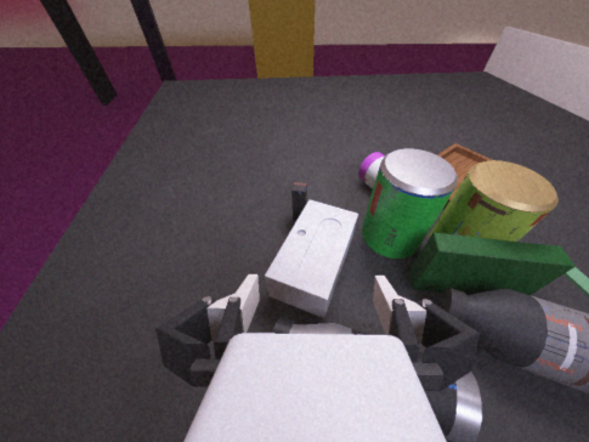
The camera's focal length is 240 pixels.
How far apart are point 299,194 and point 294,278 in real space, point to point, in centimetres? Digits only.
11.1
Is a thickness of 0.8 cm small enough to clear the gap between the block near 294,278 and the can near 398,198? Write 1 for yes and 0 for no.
1
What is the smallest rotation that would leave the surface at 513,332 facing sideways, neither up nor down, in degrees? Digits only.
41
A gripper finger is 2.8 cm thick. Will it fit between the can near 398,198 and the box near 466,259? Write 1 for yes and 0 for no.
0
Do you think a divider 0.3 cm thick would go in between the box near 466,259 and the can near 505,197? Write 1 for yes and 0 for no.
1
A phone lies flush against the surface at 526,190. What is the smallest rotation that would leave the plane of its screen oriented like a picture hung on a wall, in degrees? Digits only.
90
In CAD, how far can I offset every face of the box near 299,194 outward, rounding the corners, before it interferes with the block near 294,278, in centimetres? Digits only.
0.5
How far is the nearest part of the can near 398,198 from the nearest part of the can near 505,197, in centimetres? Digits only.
1.1
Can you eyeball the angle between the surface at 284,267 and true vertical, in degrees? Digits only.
90
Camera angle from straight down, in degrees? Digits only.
42
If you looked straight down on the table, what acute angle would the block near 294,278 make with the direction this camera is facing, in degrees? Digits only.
26
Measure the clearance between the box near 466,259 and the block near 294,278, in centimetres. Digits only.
7.3
